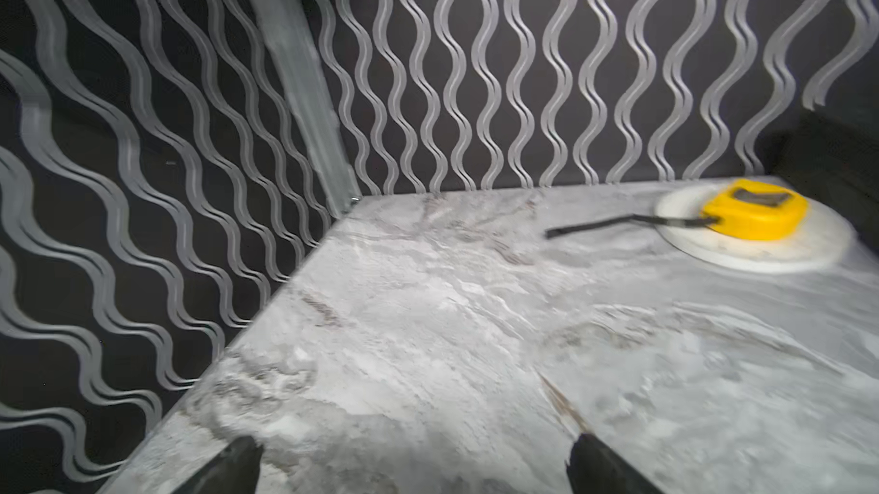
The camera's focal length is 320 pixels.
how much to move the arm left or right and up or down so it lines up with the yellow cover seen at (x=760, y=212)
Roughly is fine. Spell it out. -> right twenty-six centimetres, then up two centimetres
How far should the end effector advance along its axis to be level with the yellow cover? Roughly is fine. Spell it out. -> eighteen centimetres
